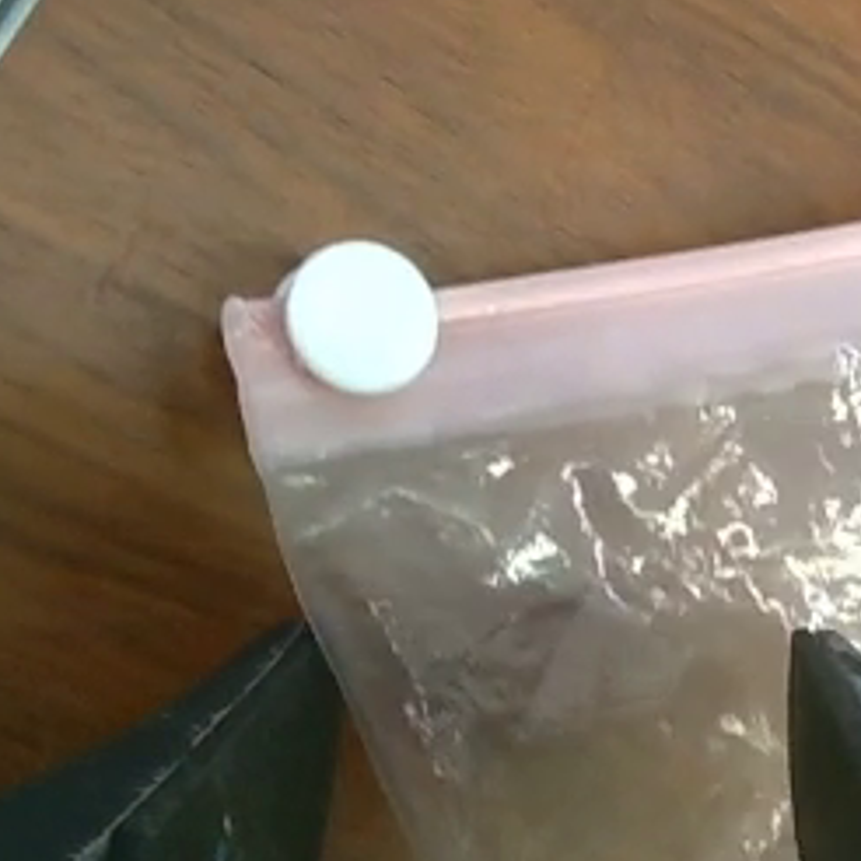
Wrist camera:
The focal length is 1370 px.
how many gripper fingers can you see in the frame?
two
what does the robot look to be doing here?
handling a zip bag
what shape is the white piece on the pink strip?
round, like a disc
Find the true width of the white slider at <358, 316>. Give it in inches. Just the number.
0.6
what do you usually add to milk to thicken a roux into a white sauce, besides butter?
flour
